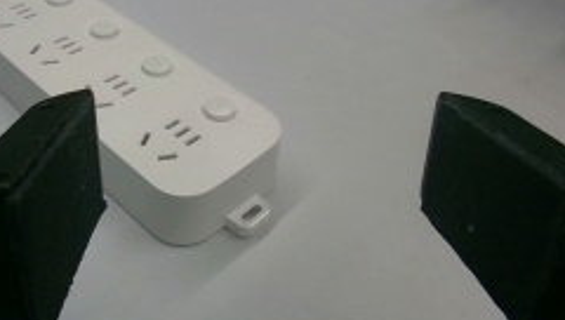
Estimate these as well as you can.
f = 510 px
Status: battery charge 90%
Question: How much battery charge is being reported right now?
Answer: The battery charge is reported as 90%.

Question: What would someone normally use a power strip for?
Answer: It's used to plug several electrical devices into one power source.

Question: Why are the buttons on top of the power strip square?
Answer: They're round, not square.

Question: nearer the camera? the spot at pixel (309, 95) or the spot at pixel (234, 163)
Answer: the spot at pixel (234, 163)

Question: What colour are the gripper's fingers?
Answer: Very dark, almost black.

